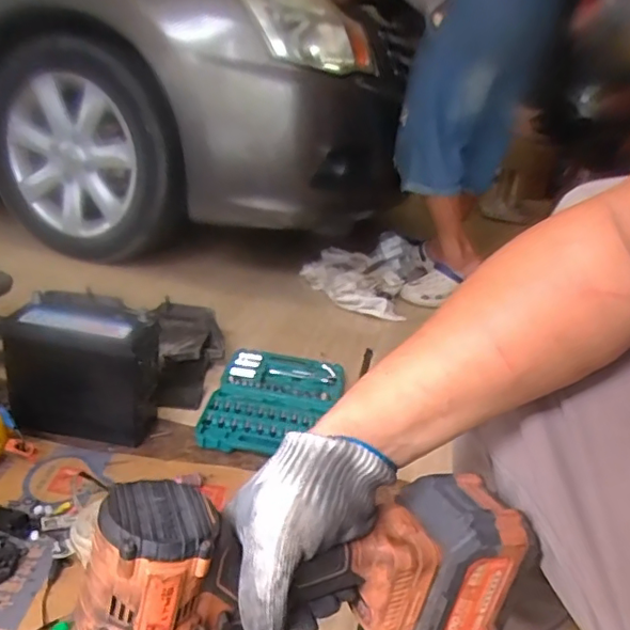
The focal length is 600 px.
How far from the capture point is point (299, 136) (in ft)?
6.079

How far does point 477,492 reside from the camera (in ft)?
1.358

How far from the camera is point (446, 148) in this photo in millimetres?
2094

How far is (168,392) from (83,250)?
0.854 meters

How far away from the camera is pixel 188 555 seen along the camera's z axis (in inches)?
11.58

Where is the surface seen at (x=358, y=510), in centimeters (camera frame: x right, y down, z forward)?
(2.6, 12.1, 36.0)

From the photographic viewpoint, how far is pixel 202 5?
7.613ft

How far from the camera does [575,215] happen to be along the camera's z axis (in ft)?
1.293

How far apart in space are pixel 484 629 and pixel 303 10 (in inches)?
93.17

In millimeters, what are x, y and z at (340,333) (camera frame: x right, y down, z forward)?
(66, 59, 1708)

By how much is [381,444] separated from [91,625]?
0.195m

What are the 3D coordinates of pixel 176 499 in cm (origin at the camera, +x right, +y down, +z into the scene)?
(-7.9, 10.5, 32.6)

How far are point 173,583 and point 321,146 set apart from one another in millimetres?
1778

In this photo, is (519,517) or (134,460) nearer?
(519,517)

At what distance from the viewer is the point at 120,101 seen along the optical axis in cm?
167.3

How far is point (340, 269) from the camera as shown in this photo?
2103 mm

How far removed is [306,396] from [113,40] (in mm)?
1136

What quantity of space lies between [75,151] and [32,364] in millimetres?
912

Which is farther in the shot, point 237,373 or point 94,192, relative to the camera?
point 94,192

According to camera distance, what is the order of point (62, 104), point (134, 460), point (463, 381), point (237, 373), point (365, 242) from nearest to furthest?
point (463, 381) < point (134, 460) < point (237, 373) < point (62, 104) < point (365, 242)

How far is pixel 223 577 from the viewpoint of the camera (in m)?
0.328

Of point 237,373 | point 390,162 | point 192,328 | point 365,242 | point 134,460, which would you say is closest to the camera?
point 134,460

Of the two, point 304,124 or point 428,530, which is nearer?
point 428,530
